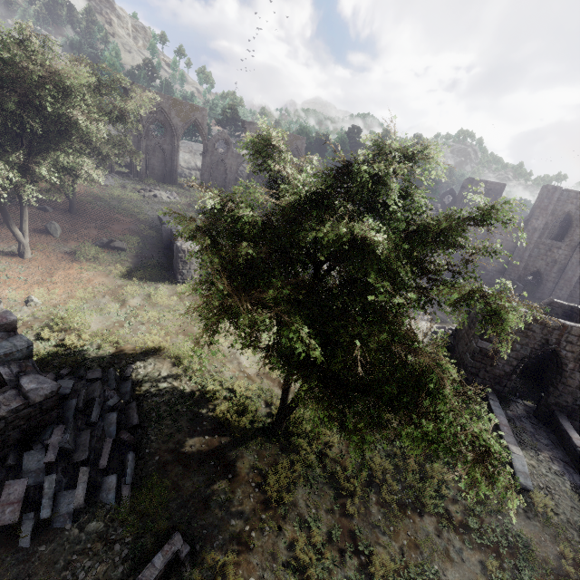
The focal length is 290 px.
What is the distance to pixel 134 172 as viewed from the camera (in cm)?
3428

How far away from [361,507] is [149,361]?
30.4 feet

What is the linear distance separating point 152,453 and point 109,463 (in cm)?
112

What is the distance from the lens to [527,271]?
30.6 metres

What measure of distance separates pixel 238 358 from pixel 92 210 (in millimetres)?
18391

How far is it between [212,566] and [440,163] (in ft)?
34.4

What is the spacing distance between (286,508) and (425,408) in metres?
5.70

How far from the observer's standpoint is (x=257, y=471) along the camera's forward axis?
9.09 metres

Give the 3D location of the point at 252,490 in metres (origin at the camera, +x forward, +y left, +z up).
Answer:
(8.52, 1.10, -5.89)

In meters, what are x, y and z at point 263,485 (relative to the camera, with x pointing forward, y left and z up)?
(8.76, 0.81, -5.90)

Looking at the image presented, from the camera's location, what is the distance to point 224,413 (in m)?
10.5

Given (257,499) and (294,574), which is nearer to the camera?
(294,574)

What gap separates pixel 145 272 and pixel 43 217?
861 centimetres

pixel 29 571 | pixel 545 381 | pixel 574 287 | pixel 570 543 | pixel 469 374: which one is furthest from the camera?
pixel 574 287

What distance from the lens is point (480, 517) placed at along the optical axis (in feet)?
31.1

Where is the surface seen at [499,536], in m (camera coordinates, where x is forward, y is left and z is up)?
(9.03, -6.53, -7.66)

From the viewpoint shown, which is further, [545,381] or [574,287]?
[574,287]

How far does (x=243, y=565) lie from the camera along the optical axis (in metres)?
6.93

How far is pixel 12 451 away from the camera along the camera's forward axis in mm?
7117

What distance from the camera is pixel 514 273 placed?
30922mm

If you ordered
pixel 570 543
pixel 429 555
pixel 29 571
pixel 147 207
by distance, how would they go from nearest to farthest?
1. pixel 29 571
2. pixel 429 555
3. pixel 570 543
4. pixel 147 207

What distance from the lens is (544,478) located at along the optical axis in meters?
11.0

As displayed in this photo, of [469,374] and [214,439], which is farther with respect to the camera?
[469,374]
